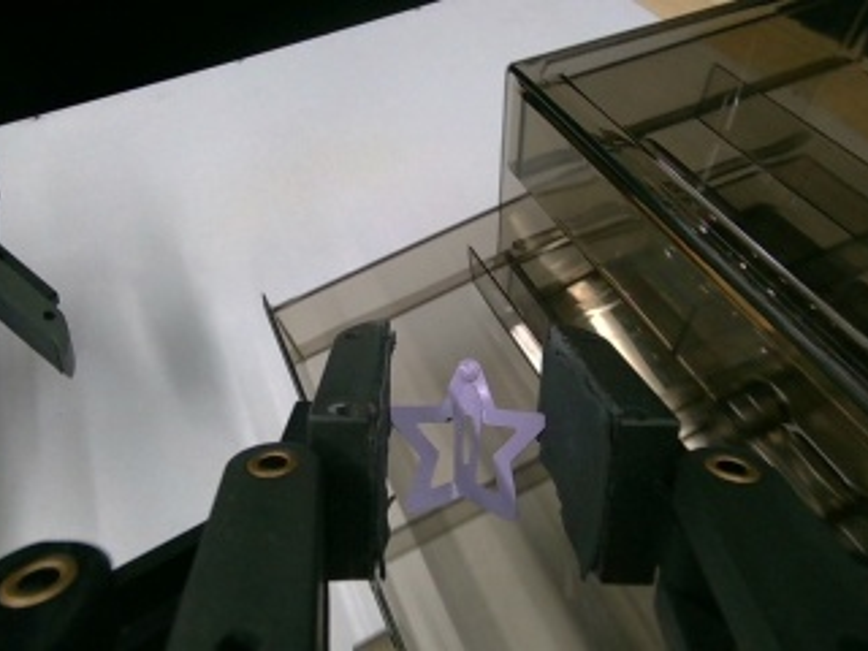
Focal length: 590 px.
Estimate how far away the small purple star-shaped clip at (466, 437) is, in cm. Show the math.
Actual size: about 2.1 cm
Opposite edges: (465, 496), (469, 358)
Apparent size = sqrt((469 - 465)^2 + (496 - 358)^2) = 138 px
Depth = focal length * actual size / apparent size = 590 * 2.1 / 138 = 9.0 cm
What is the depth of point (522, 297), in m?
0.204
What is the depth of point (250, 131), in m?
0.330
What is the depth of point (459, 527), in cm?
18.9
